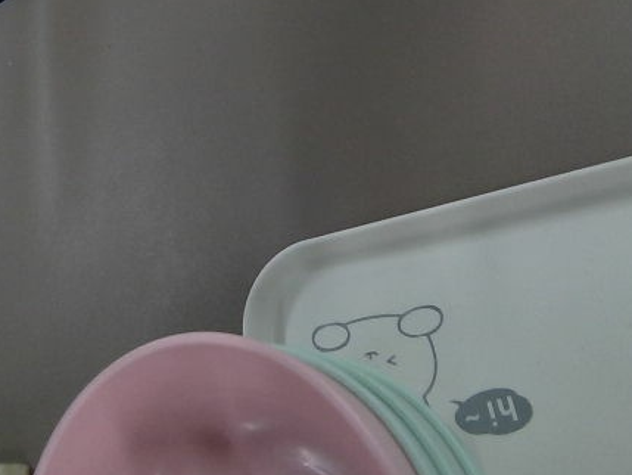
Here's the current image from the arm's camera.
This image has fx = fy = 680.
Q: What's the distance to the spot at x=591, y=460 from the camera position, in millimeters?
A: Roughly 230 millimeters.
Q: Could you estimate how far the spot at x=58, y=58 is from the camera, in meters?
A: Roughly 0.472 meters.
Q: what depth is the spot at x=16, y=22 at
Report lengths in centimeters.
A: Roughly 51.5 centimeters.
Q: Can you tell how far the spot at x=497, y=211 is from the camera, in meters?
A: Roughly 0.269 meters.
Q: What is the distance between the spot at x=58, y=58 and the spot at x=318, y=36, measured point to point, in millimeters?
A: Roughly 220 millimeters.
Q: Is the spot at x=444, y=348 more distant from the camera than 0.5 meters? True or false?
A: False.
